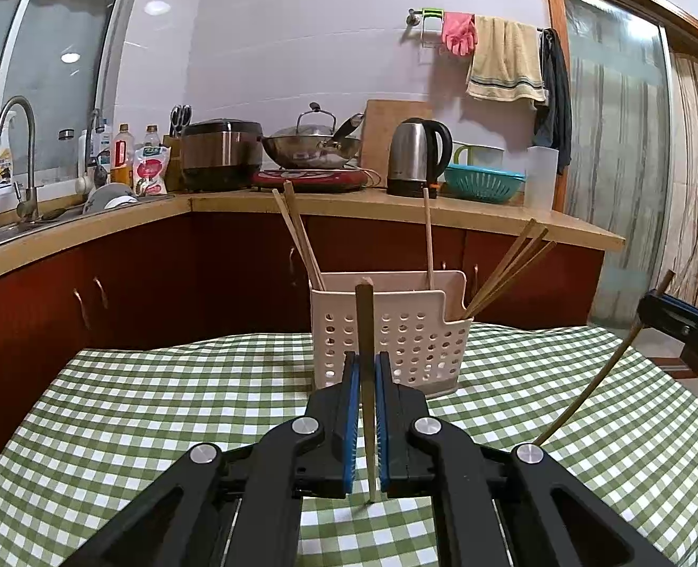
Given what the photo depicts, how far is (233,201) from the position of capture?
78.2 centimetres

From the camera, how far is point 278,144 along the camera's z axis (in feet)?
2.930

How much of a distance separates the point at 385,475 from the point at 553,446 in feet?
1.103

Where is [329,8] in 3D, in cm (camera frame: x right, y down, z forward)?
(-10.5, -117.5, 102.5)

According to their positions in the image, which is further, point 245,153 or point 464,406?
point 245,153

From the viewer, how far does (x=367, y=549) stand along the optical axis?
0.633 feet

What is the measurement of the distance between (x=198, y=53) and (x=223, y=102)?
14.45 inches

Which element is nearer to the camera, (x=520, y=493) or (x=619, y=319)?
(x=520, y=493)

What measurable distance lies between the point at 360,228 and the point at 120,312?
594mm

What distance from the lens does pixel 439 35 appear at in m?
0.961

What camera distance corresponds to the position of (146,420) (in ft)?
0.992

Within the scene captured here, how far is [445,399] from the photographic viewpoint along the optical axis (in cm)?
37.6

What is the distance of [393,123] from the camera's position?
1.117m

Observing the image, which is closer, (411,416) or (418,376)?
(411,416)

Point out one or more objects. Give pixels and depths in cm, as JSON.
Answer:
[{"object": "white perforated utensil holder", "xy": [394, 331], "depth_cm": 33.5}, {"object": "kettle", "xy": [418, 157], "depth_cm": 84.3}, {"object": "chopstick", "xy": [366, 321], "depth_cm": 10.7}, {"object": "kitchen counter", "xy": [562, 227], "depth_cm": 60.5}, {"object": "table", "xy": [155, 406], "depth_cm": 33.1}]

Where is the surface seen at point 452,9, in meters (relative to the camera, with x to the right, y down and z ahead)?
(0.393, -1.104, 0.917)

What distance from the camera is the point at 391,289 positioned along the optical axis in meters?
0.386

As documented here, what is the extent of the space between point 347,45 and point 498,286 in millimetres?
1233
